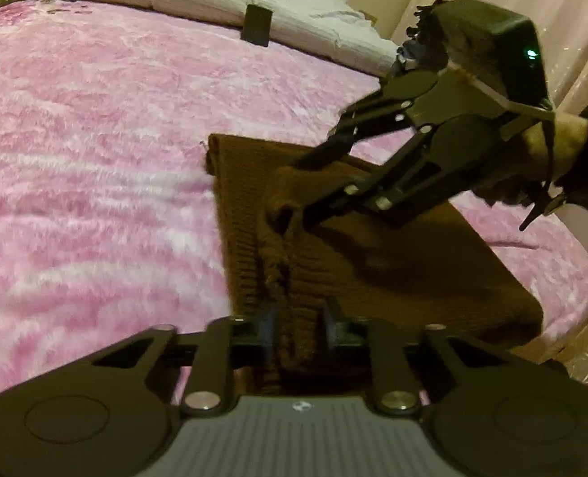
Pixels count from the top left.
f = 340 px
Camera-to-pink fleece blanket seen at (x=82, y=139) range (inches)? 8.8 inches
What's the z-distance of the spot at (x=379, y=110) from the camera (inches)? 9.3 inches
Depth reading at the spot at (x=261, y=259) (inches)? 7.2 inches
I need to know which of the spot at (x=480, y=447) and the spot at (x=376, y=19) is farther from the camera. the spot at (x=376, y=19)
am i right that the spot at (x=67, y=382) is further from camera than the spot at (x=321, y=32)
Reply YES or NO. NO
